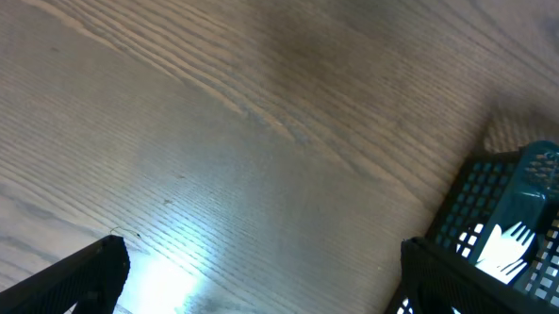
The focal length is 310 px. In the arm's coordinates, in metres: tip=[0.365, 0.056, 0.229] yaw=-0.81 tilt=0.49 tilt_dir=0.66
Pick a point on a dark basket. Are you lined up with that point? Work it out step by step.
Dark basket: at (503, 192)
Where the gripper would land: (247, 182)
Offset right in the image ~ 0.220 m
Offset up in the image ~ -0.001 m
Image right, in the arm's axes = (cos(yaw), sin(yaw)) = (cos(-0.81), sin(-0.81)) = (0.689, -0.724)
Image up, in the arm's axes = (-sin(yaw), cos(yaw)) = (0.724, 0.689)
Move = offset right * image right + offset up * image up = 0.220 * (0.689, -0.724) + (-0.001) * (0.724, 0.689) = (0.151, -0.160) m
Goal = tip + move = (0.365, 0.056) + (0.151, -0.160) = (0.516, -0.104) m
Distance to move = sqrt(0.151**2 + (-0.160)**2) = 0.220 m
Lined up (within 0.02 m)? 0.220 >= 0.02, so no
